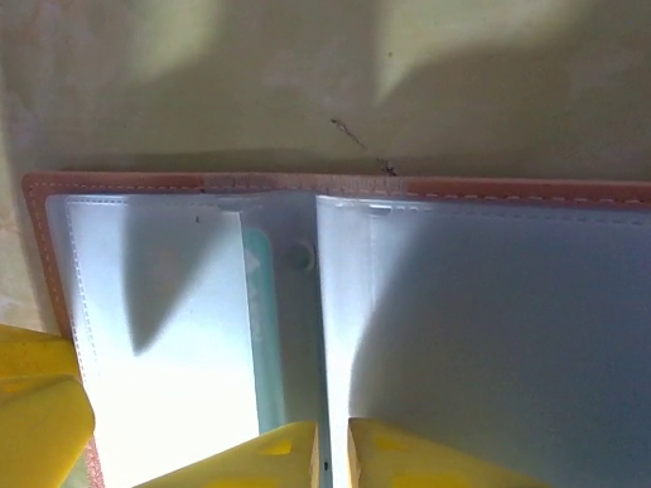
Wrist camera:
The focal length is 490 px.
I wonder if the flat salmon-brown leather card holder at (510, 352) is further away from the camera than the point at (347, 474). no
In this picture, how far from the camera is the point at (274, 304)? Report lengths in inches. approximately 3.8 inches
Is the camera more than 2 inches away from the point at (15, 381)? yes
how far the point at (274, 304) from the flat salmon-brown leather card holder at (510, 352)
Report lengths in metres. approximately 0.044 metres
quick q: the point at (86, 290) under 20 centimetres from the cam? yes
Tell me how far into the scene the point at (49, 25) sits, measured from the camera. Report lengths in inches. approximately 4.5 inches
